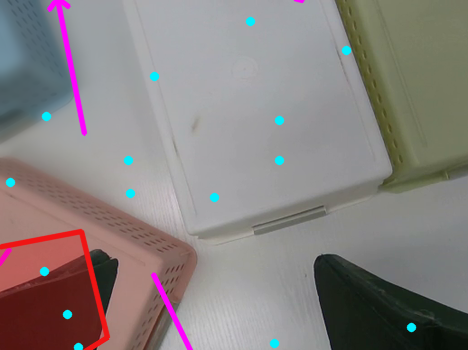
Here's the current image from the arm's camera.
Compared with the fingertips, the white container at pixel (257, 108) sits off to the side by 1.5 in right.
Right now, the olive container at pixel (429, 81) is 10.8 in from the gripper tips.
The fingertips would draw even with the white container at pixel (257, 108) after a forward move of 7.9 in.
